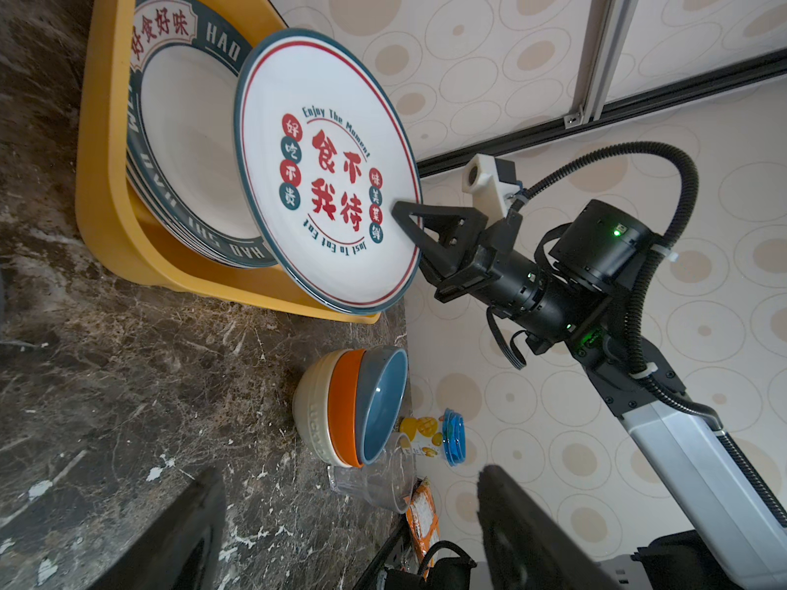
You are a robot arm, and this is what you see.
Question: Relative to the photo, should the red-character plate at (320, 138) be pushed down or up so it arrives at the orange bowl at (343, 388)?
Options: down | up
Answer: down

Question: The blue bowl at (382, 371) is the goal: which vertical direction on screen gets the red-character plate at (320, 138) there?
Options: down | up
Answer: down

Question: Is the blue bowl at (382, 371) left or right of the fingertips from this viewpoint?
Options: right | left
Answer: right

Question: Seen in this image, does the gripper lie left or right of the red-character plate at (320, 138)?
Options: right | left
Answer: right

Question: Horizontally, is the gripper to the left or right of the white bowl at (310, 402) in the frame?
Options: left | right
Answer: right

Question: I need the image direction: is the red-character plate at (320, 138) up or down from the white bowl at (310, 402) in this shot?
Options: down | up
Answer: up

